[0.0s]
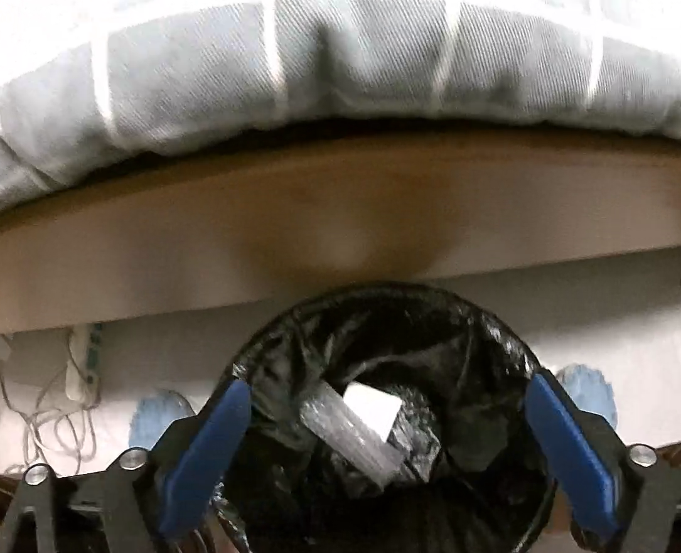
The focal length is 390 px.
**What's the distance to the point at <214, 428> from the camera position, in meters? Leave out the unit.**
0.096

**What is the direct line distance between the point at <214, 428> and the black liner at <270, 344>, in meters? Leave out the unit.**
0.198

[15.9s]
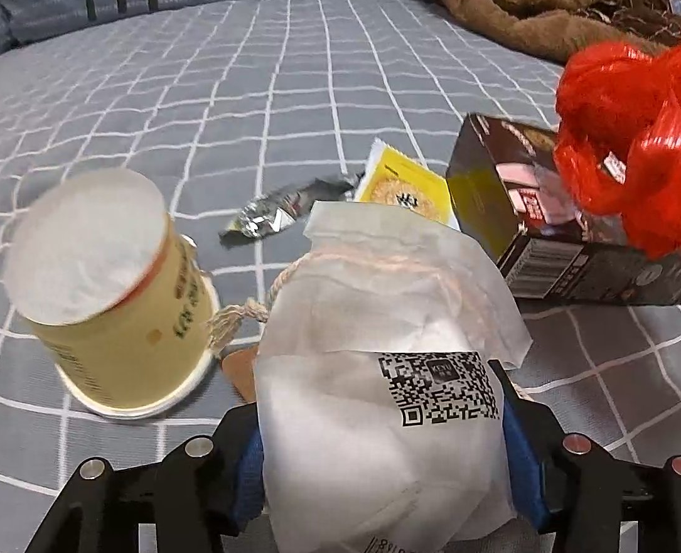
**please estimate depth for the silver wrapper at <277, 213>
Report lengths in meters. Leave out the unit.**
0.198

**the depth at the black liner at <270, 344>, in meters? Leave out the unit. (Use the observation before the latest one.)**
0.293

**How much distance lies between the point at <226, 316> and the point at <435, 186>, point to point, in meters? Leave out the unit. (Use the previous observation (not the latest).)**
0.447

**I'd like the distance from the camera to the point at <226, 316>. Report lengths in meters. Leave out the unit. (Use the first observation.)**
0.555

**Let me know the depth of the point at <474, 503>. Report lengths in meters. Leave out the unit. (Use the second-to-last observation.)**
0.323

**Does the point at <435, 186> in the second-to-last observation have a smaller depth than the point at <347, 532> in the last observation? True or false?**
false

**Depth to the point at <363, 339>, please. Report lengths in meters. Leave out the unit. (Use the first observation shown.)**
0.347

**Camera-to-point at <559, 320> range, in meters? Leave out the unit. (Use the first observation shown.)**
0.545

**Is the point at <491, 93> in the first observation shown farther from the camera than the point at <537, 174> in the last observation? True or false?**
false

